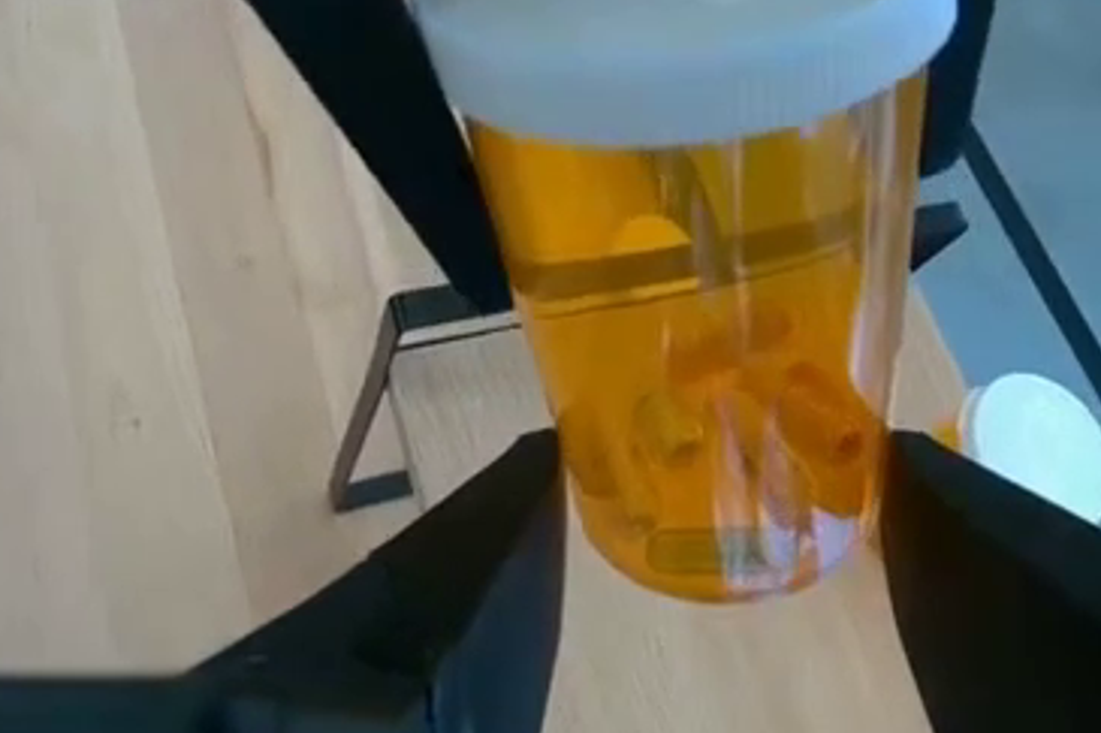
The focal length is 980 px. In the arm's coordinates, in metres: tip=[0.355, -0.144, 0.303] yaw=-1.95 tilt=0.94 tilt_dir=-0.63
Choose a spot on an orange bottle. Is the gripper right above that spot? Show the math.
Orange bottle: pixel (704, 306)
Going straight down, the gripper lands at: (718, 494)
Offset right in the picture ≈ -0.014 m
Offset up in the picture ≈ 0.004 m
Picture right, in the arm's axes = (cos(yaw), sin(yaw)) = (cos(-1.95), sin(-1.95)) = (-0.370, -0.929)
Picture up, in the arm's axes = (-sin(yaw), cos(yaw)) = (0.929, -0.370)
Move = offset right * picture right + offset up * picture up = -0.014 * (-0.370, -0.929) + 0.004 * (0.929, -0.370) = (0.009, 0.012) m
Goal = tip + move = (0.355, -0.144) + (0.009, 0.012) = (0.364, -0.132) m
Length of the move = sqrt(0.009^2 + 0.012^2) = 0.015 m
Lined up (within 0.02 m)? 0.015 < 0.02, so yes
